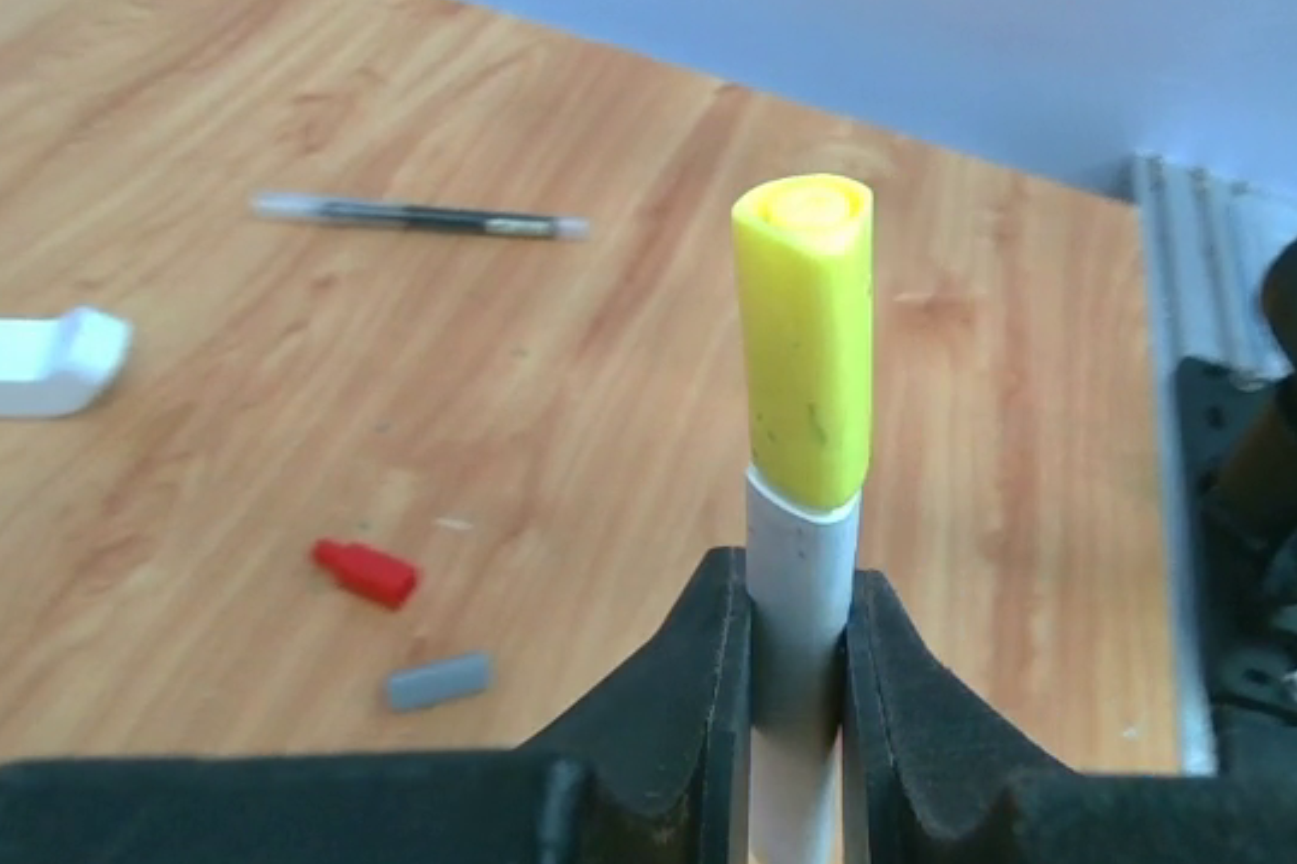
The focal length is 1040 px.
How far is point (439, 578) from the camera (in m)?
0.35
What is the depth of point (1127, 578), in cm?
41.8
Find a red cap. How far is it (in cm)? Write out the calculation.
Pixel: (371, 573)
Edges: (314, 551), (412, 590)
Size in the image = sqrt((412 - 314)^2 + (590 - 551)^2) = 105 px
Physical size: about 3.5 cm
Depth = focal length * physical size / size in the image = 1040 * 3.5 / 105 = 34.7 cm
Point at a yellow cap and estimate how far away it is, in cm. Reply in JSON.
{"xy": [797, 217], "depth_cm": 8.6}
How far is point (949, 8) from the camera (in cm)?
62.9
